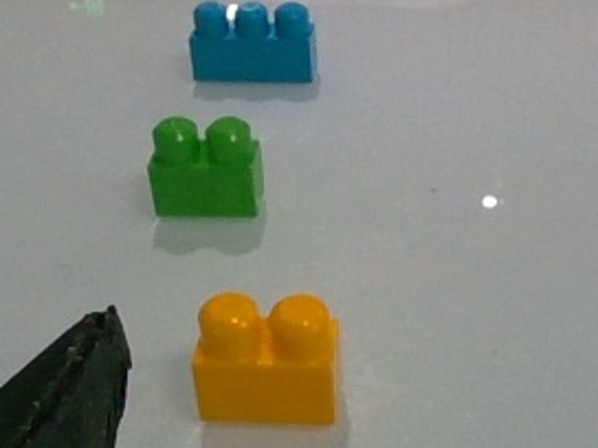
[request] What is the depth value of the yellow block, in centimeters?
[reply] 38
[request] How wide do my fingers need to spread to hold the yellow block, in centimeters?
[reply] 6
